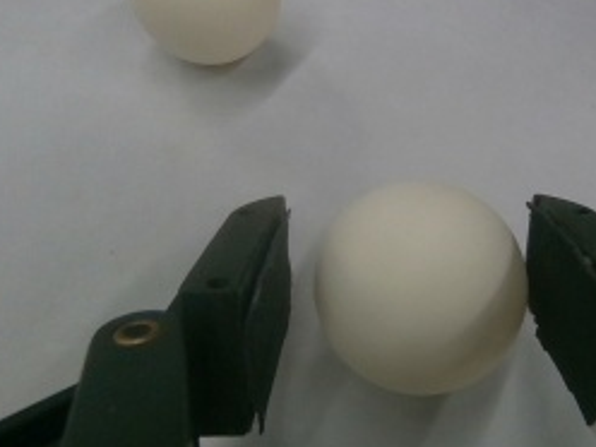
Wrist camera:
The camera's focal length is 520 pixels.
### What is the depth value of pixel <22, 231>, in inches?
Looks like 5.0 in.

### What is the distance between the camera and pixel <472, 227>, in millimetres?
I'd say 78 mm.

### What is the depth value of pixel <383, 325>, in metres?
About 0.076 m.

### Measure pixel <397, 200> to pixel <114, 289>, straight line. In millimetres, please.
I get 70 mm.

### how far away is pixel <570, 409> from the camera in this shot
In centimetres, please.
The depth is 10.7 cm.

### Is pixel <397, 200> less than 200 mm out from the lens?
yes

